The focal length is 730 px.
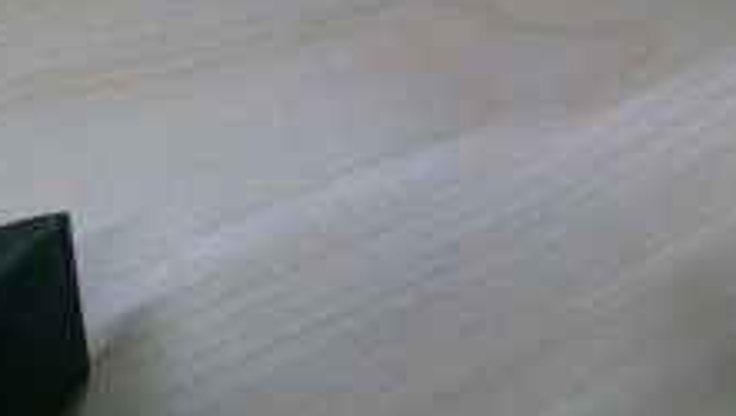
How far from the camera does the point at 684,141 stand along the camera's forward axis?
0.370ft

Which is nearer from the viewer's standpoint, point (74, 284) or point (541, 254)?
point (74, 284)

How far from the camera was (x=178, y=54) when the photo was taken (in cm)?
12.1

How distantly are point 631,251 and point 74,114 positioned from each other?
0.089 meters

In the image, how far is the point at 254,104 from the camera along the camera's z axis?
0.117 meters

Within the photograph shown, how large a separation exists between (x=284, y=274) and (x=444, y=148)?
0.032m

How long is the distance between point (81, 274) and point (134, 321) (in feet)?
0.037

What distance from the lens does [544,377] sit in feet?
0.317

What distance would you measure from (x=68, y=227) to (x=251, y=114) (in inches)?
1.56

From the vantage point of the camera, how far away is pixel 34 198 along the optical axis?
0.359ft

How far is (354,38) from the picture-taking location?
0.402 ft

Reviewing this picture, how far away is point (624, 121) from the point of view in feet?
0.376

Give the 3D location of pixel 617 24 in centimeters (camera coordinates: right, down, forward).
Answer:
(4.3, -3.1, 12.3)

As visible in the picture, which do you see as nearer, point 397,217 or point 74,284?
point 74,284

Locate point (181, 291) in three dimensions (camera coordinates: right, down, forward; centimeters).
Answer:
(-2.6, 1.2, 10.3)

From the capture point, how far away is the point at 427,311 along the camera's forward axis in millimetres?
101

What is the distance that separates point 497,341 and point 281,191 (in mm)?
39

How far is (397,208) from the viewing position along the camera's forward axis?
0.108 m

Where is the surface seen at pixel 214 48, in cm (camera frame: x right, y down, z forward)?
(-2.6, -2.7, 12.2)
